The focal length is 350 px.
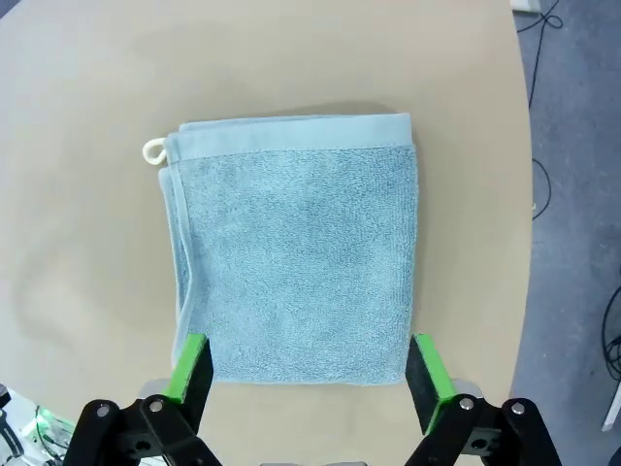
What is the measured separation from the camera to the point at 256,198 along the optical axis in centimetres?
22.3

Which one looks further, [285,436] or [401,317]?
[285,436]

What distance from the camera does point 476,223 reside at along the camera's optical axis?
21.6 centimetres

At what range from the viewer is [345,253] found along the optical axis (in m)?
0.215

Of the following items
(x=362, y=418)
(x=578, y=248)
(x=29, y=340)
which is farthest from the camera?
(x=578, y=248)

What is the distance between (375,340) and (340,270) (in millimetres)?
51

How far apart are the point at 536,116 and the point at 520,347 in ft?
2.689

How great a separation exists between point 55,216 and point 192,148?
7.75 inches

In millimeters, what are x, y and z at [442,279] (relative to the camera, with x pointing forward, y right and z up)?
(228, 89, -26)

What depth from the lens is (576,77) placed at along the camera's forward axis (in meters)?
0.852

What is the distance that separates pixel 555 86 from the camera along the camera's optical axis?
884 mm

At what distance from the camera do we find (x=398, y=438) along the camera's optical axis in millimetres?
262

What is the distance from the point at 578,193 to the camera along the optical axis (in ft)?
3.095

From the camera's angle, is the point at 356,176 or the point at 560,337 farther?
the point at 560,337

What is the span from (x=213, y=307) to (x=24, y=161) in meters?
0.293

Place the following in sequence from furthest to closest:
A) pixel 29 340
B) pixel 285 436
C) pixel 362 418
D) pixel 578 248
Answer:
pixel 578 248 > pixel 29 340 > pixel 285 436 > pixel 362 418

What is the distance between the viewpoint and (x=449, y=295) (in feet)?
0.752

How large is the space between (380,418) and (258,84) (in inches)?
10.75

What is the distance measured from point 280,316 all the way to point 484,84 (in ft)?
0.669

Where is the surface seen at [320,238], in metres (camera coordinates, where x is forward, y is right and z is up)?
(0.218, 0.005, 0.001)

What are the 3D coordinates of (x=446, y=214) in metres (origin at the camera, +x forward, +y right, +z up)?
(0.219, 0.088, 0.017)

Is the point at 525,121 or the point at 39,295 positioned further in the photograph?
the point at 39,295

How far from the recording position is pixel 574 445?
3.694 feet
